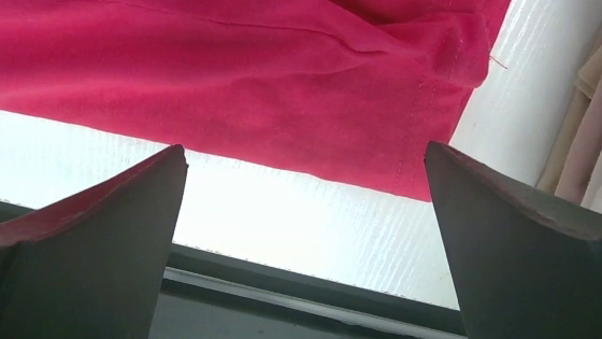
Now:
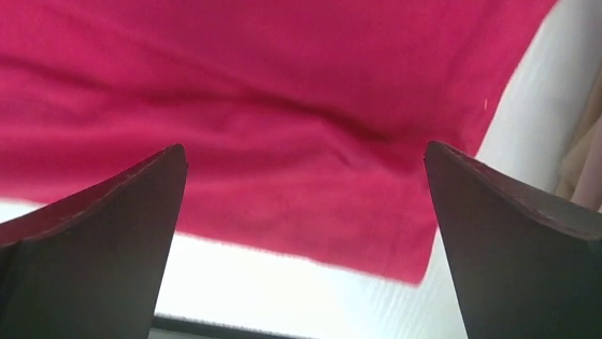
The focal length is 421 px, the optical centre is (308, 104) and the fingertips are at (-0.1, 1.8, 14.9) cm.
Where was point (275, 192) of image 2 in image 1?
[271, 94]
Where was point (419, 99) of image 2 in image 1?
out of view
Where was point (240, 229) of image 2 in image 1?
[232, 140]
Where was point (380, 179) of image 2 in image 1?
[387, 72]
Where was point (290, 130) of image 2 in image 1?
[286, 15]
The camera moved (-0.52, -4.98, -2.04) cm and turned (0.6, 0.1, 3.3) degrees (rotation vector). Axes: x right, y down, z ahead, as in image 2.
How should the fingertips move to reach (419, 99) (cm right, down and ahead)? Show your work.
Same point in image 1: out of view, so can't triangulate
Estimated depth ≈ 19.8 cm
Right of the camera = (x − centre x) × depth ÷ focal length = (419 − 308) × 19.8 ÷ 421 = 5.2 cm
Down from the camera = (y − centre y) × depth ÷ focal length = (99 − 104) × 19.8 ÷ 421 = -0.2 cm
Offset = (right, down, depth) − fingertips = (5.2, -0.2, 19.8) − (-0.1, 1.8, 14.9) = (5.3, -2.0, 4.9) cm
Between the fingers? no
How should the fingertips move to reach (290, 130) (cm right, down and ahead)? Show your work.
Same point in image 1: (286, 15)
Lens distortion: small
Without the rotation = (286, 15) rotated by (-0.6, -0.1, -3.3) degrees = (280, 21)
Disparity in y = 21 − 130 = -109 px
Pixels from centre = 21 − 104 = -83 px
Depth = (focal length × move down − pixels from centre × move ahead) ÷ disparity = (421 × (-4.98) − (-83) × (-2.04)) ÷ (-109) = (-2096.58 − 169.32) ÷ (-109) = -2265.9 ÷ (-109) = 20.8 cm
Right of the camera = (x − centre x) × depth ÷ focal length = (290 − 308) × 20.8 ÷ 421 = -0.9 cm
Down from the camera = (y − centre y) × depth ÷ focal length = (130 − 104) × 20.8 ÷ 421 = 1.3 cm
Offset = (right, down, depth) − fingertips = (-0.9, 1.3, 20.8) − (-0.1, 1.8, 14.9) = (-0.8, -0.5, 5.9) cm
Between the fingers? no
